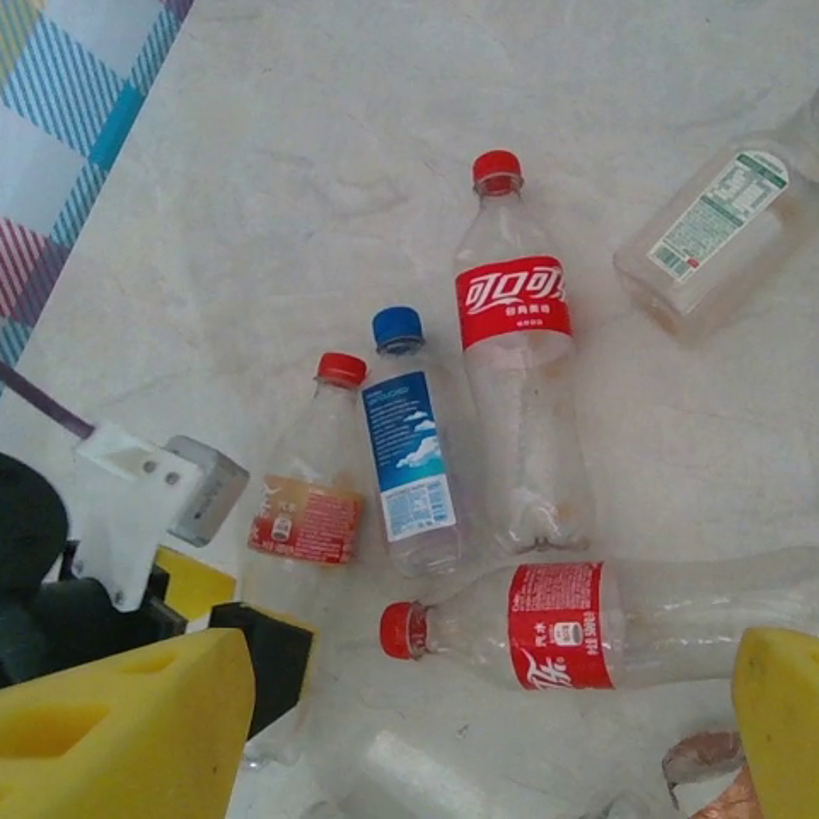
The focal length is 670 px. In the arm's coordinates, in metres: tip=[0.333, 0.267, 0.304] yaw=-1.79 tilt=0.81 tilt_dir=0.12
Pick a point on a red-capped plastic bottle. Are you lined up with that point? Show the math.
Red-capped plastic bottle: at (511, 285)
Spot straight below the gripper: (663, 625)
Offset right in the picture ≈ -0.066 m
Offset up in the picture ≈ 0.180 m
Picture right, in the arm's axes = (cos(yaw), sin(yaw)) = (cos(-1.79), sin(-1.79)) = (-0.217, -0.976)
Picture up, in the arm's axes = (-sin(yaw), cos(yaw)) = (0.976, -0.217)
Move = offset right · picture right + offset up · picture up = -0.066 · (-0.217, -0.976) + 0.180 · (0.976, -0.217) = (0.190, 0.025) m
New position = tip + move = (0.333, 0.267) + (0.190, 0.025) = (0.523, 0.292) m
Length of the move = √(0.190² + 0.025²) = 0.192 m
Lined up (within 0.02 m)? 0.192 ≥ 0.02, so no
